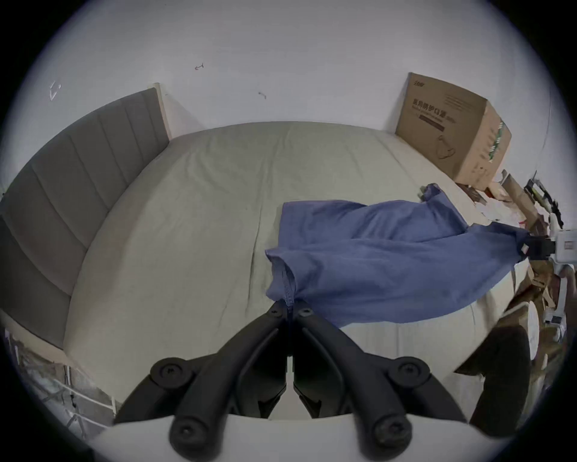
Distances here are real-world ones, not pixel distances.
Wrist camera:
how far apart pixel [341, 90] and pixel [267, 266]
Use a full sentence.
The straight-line distance between pixel [341, 90] and pixel [267, 266] is 1056 mm.

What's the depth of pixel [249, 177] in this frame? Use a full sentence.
Seen from the camera, pixel [249, 177] lies at a depth of 451 mm.

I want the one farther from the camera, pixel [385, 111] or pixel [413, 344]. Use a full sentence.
Comparing how far pixel [385, 111] and pixel [413, 344] are from the camera, the farther is pixel [385, 111].

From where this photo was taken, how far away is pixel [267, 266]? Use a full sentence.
The camera sees pixel [267, 266] at a depth of 280 mm.

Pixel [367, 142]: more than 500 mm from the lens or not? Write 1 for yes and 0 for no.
1

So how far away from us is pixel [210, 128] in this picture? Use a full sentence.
The camera sees pixel [210, 128] at a depth of 828 mm.

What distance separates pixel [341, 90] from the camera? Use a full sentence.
The distance between the camera and pixel [341, 90] comes out to 746 mm.

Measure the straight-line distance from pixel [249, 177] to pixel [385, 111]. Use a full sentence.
The real-world distance between pixel [249, 177] and pixel [385, 111] is approximately 1076 mm.

